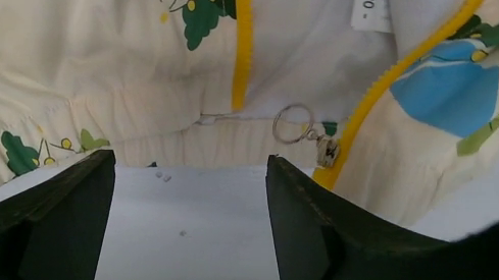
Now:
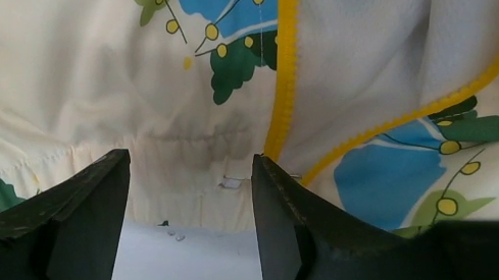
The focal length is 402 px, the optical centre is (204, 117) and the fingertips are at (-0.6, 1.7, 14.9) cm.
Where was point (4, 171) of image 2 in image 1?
[11, 125]
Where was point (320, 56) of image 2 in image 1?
[271, 4]
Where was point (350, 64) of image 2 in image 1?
[296, 8]
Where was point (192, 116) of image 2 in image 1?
[171, 62]
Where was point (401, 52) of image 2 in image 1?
out of view
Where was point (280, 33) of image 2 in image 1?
out of view
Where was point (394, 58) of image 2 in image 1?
out of view
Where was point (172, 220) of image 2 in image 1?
[160, 160]
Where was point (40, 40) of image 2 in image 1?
[38, 5]
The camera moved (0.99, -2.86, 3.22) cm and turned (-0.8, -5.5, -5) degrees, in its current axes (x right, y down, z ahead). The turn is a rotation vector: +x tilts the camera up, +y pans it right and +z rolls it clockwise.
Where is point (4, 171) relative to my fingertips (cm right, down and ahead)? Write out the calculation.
Same point in image 1: (11, 125)
Lens distortion: small
Corrected for the turn = (11, 125) rotated by (0.8, 5.5, 5) degrees = (57, 105)
Shift in y = 105 − 171 = -66 px
Pixels from centre = 105 − 117 = -12 px
Depth = (focal length × move down − pixels from centre × move ahead) / shift = (402 × (-2.86) − (-12) × 3.22) / (-66) = (-1149.72 − (-38.64)) / (-66) = -1111.08 / (-66) = 16.8 cm
Right of the camera = (x − centre x) × depth / focal length = (4 − 204) × 16.8 / 402 = -8.4 cm
Down from the camera = (y − centre y) × depth / focal length = (171 − 117) × 16.8 / 402 = 2.3 cm
From the fingertips = (right, down, depth) − fingertips = (-8.4, 2.3, 16.8) − (-0.6, 1.7, 14.9) = (-7.8, 0.6, 1.9) cm
Between the fingers? no
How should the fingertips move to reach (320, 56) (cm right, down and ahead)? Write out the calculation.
Same point in image 1: (271, 4)
Lens distortion: small
Corrected for the turn = (271, 4) rotated by (0.8, 5.5, 5) degrees = (322, 3)
Shift in y = 3 − 56 = -53 px
Pixels from centre = 3 − 117 = -114 px
Depth = (focal length × move down − pixels from centre × move ahead) / shift = (402 × (-2.86) − (-114) × 3.22) / (-53) = (-1149.72 − (-367.08)) / (-53) = -782.64 / (-53) = 14.8 cm
Right of the camera = (x − centre x) × depth / focal length = (320 − 204) × 14.8 / 402 = 4.3 cm
Down from the camera = (y − centre y) × depth / focal length = (56 − 117) × 14.8 / 402 = -2.2 cm
From the fingertips = (right, down, depth) − fingertips = (4.3, -2.2, 14.8) − (-0.6, 1.7, 14.9) = (4.9, -3.9, -0.1) cm
Between the fingers? no
